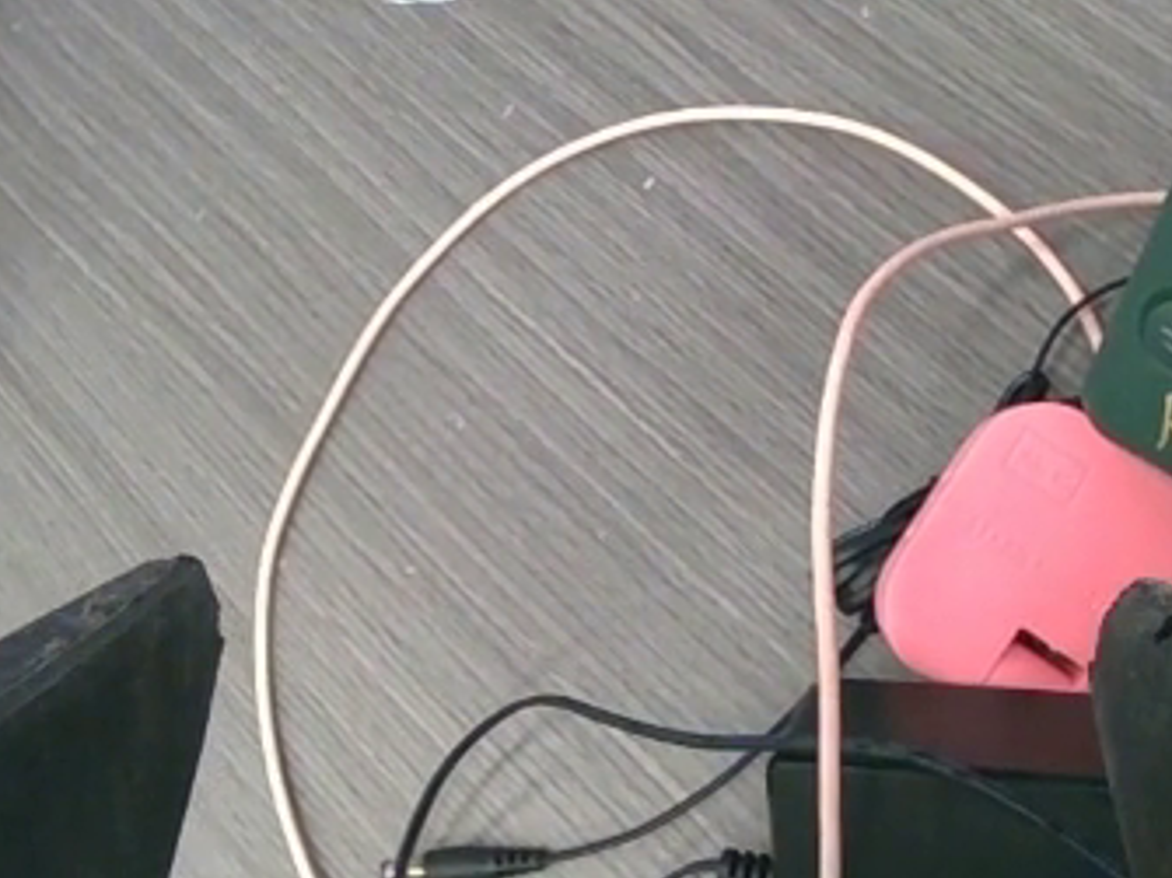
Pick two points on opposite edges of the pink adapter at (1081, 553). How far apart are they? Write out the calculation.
True size ~ 4.8 cm
Endpoints: (995, 683), (1142, 462)
Apparent size = sqrt((1142 - 995)**2 + (683 - 462)**2) = 265 px
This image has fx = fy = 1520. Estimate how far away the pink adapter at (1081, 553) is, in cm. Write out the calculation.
Depth = focal length * true size / apparent size = 1520 * 4.8 / 265 = 27.5 cm
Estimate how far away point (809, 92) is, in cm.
34.6
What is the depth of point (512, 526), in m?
0.339
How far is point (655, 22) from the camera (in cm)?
36.3
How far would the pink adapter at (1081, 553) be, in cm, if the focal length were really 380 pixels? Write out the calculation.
Depth = focal length * true size / apparent size = 380 * 4.8 / 265 = 6.9 cm
